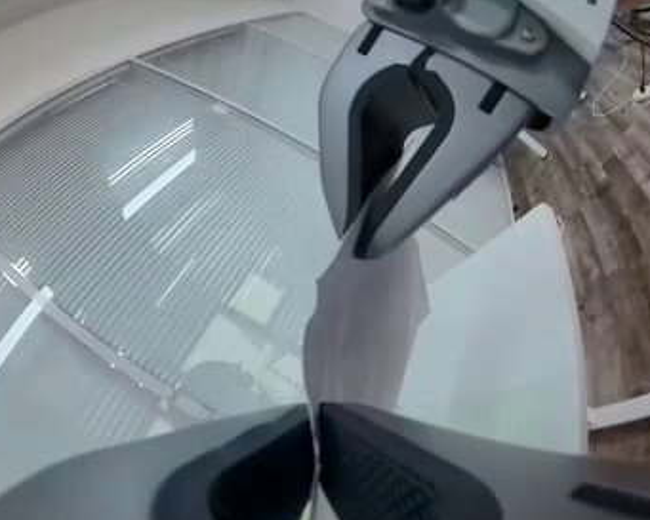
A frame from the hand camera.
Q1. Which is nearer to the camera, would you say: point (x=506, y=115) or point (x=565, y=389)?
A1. Point (x=506, y=115).

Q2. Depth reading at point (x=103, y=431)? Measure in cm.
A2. Approx. 42.4cm.

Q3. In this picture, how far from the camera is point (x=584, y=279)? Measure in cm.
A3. Approx. 83.0cm.

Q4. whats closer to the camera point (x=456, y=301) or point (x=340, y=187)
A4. Point (x=340, y=187).

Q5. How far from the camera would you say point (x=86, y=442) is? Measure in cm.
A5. Approx. 39.8cm.

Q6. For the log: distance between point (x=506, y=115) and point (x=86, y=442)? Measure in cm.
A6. Approx. 73.4cm.

